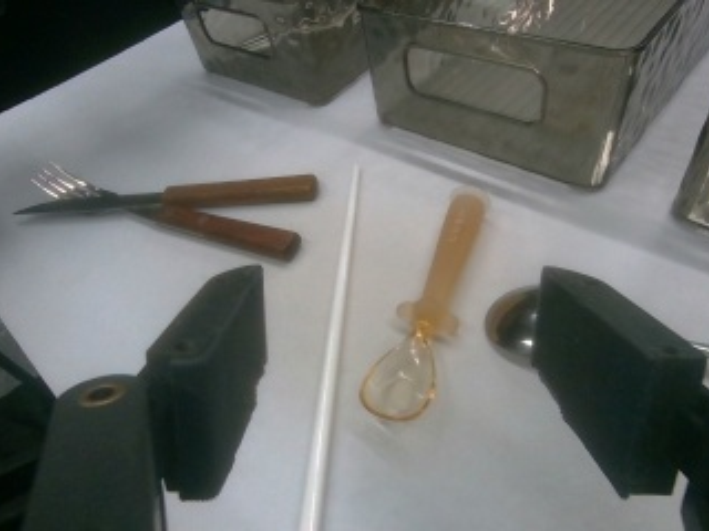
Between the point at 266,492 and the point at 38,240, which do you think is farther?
the point at 38,240

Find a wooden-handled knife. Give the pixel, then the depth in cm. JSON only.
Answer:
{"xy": [220, 193], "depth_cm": 29.0}

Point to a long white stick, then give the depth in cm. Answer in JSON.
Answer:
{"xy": [337, 308], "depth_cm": 22.8}

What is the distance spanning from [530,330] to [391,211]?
0.10 metres

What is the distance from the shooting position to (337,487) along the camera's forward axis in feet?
0.58

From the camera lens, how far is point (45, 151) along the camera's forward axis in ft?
1.25

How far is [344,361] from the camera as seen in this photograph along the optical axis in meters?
0.21

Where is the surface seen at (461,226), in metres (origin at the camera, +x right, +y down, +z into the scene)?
(0.051, -0.018, 0.228)

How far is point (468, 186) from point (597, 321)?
0.652 feet

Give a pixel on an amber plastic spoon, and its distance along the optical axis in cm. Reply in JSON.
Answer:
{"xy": [442, 275], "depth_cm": 21.8}

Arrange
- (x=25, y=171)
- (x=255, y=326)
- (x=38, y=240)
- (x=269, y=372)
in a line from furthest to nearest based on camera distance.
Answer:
(x=25, y=171)
(x=38, y=240)
(x=269, y=372)
(x=255, y=326)

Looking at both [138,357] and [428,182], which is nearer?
[138,357]

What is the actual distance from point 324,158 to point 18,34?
3.197 feet

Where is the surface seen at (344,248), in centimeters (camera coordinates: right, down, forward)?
(-0.5, -0.9, 25.4)

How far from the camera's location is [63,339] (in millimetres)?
248

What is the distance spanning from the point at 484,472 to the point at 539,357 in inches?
3.50

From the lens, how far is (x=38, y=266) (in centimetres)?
29.0

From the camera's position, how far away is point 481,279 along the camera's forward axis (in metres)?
0.23

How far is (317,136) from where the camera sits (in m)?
0.33

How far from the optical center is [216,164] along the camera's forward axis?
0.33m
